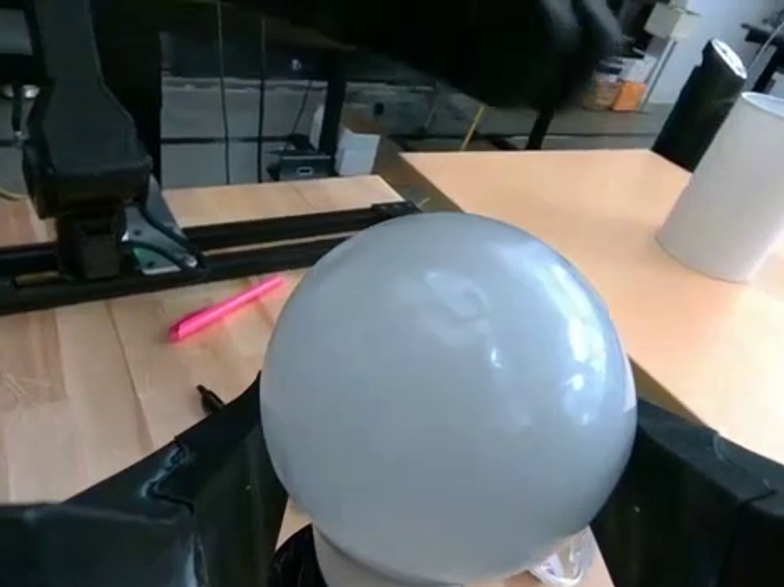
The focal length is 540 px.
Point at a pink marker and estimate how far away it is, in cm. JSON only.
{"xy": [205, 316], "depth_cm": 43.5}
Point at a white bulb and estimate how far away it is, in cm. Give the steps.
Position in the image: (448, 398)
Endpoints: (336, 250), (553, 542)
Span in the image = sqrt((553 - 336)**2 + (542 - 250)**2) = 364 px
Actual span ~ 5.1 cm
Depth = focal length * actual span / span in the image = 540 * 5.1 / 364 = 7.6 cm
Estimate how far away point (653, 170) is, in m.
1.052
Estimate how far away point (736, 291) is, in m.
0.728
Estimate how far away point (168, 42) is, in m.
0.607
